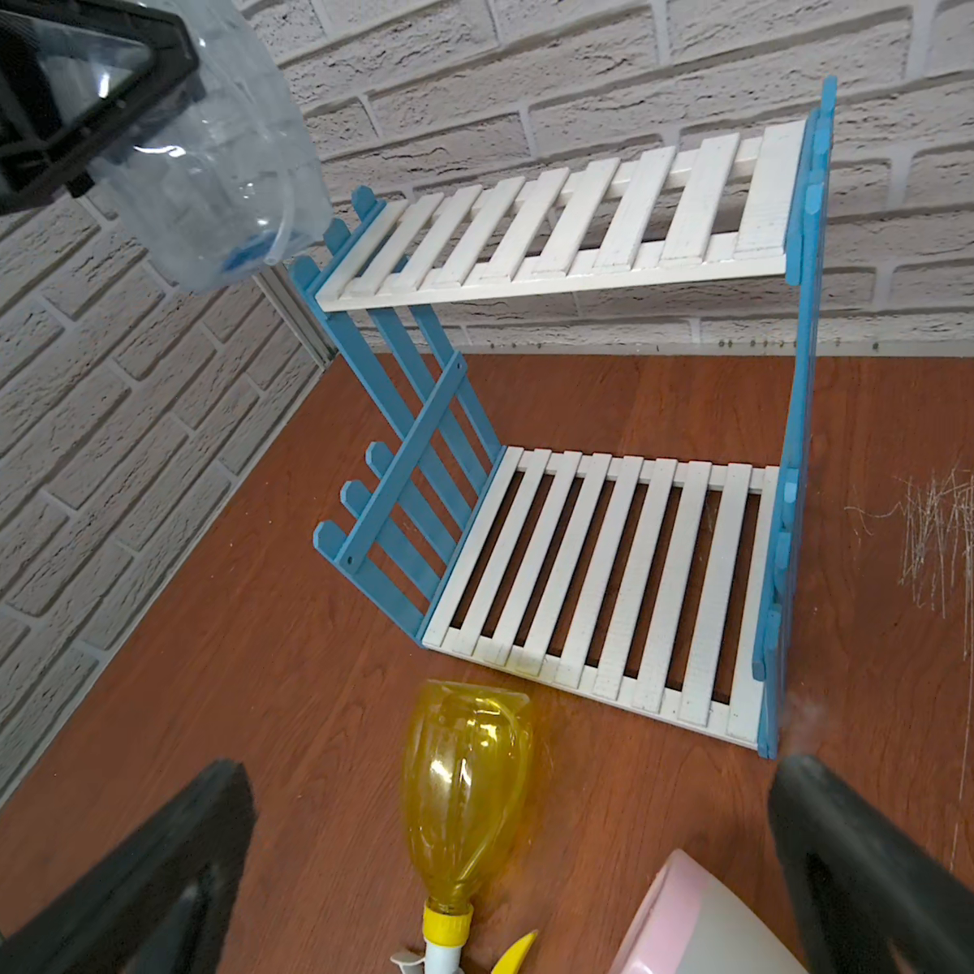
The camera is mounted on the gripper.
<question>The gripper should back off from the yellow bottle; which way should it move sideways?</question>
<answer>right</answer>
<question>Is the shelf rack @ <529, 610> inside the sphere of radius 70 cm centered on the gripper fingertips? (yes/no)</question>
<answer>yes</answer>
